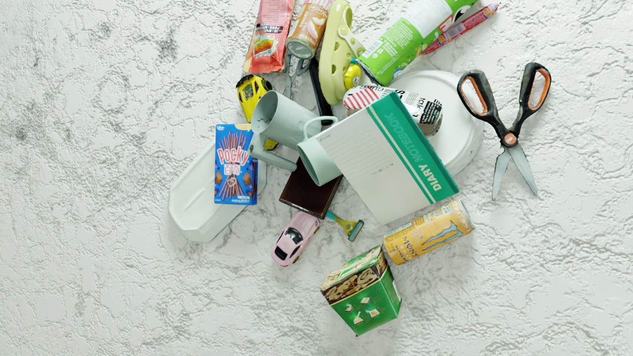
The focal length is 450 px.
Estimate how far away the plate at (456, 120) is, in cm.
77.8
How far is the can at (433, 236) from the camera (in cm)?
75.9
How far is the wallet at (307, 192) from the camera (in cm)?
84.7
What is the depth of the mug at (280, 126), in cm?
82.6
